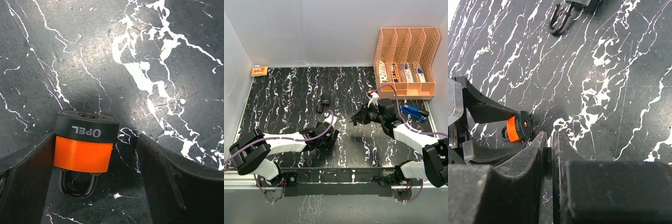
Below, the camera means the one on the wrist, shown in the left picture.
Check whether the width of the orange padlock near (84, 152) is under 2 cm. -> No
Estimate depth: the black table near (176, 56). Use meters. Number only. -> 0.15
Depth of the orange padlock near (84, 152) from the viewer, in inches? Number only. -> 5
